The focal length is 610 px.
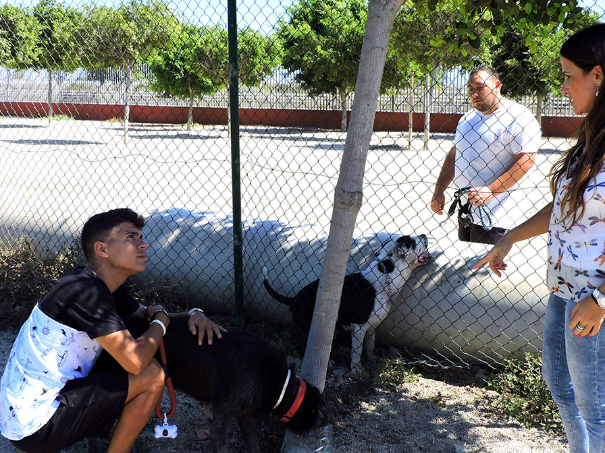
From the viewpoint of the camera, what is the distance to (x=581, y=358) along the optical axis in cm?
187

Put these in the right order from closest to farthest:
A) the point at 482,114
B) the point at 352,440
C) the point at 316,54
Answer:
the point at 352,440, the point at 482,114, the point at 316,54

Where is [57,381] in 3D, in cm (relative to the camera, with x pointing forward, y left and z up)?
(230, 92, -58)

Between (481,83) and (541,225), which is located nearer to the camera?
(541,225)

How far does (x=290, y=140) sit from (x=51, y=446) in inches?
779

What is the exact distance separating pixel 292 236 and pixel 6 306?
6.86 feet

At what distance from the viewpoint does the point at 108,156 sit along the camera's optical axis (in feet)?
53.2

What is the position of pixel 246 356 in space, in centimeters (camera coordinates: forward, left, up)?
(263, 24, -57)

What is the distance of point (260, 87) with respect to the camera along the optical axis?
4556 mm

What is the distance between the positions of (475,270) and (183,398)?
68.5 inches

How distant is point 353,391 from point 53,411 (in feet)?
5.40

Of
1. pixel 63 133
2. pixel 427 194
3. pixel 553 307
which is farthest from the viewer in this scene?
pixel 63 133

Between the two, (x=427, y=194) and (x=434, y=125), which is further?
(x=434, y=125)

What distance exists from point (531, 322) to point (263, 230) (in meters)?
1.90

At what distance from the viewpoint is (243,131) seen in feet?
66.7

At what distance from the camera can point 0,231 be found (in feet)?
17.2

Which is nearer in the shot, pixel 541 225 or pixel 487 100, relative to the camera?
pixel 541 225

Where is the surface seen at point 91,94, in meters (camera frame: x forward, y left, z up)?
(23.97, 8.29, 5.22)

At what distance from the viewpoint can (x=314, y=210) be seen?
836cm

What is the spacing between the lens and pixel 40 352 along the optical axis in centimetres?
229

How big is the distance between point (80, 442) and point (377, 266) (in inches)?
71.5

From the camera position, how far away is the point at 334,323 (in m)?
2.78

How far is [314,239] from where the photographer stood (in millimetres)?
4058
